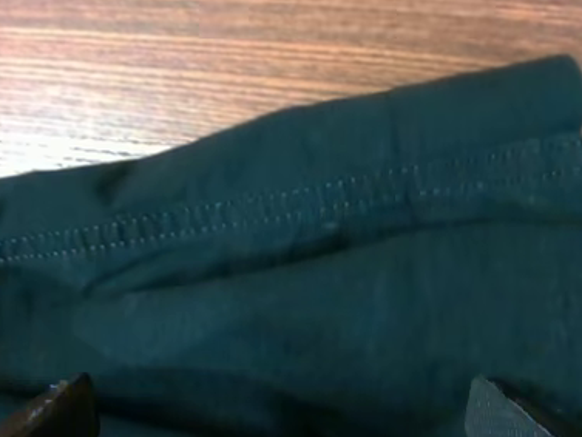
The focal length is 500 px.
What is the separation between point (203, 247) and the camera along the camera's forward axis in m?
0.156

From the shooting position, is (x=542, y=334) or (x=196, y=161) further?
(x=196, y=161)

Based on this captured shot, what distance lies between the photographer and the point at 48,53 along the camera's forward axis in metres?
0.192

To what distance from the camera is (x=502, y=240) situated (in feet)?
0.464

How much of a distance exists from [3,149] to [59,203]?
0.046 meters

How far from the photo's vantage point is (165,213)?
0.155 m

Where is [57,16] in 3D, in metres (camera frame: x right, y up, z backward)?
(-0.091, 0.079, -0.194)

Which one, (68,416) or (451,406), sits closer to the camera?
(68,416)

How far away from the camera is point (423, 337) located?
141 mm

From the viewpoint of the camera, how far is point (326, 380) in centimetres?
14.7

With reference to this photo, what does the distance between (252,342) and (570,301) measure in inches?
3.54

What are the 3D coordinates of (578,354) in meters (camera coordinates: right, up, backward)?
(0.077, -0.036, -0.132)

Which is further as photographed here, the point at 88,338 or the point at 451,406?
the point at 88,338

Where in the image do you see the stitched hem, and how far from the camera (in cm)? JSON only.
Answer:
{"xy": [266, 204], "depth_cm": 15.0}

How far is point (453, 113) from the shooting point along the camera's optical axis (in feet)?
0.464

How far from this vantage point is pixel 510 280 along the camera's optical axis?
0.139 m

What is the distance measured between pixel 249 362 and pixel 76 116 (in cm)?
10.9

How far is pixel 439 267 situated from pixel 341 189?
0.117ft
